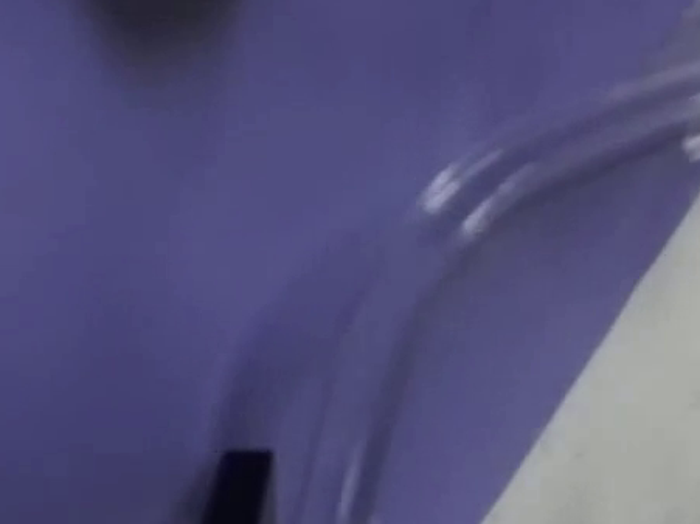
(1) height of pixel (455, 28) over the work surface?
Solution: It's 0.0 centimetres up.
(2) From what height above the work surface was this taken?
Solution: The camera is at 12.4 centimetres.
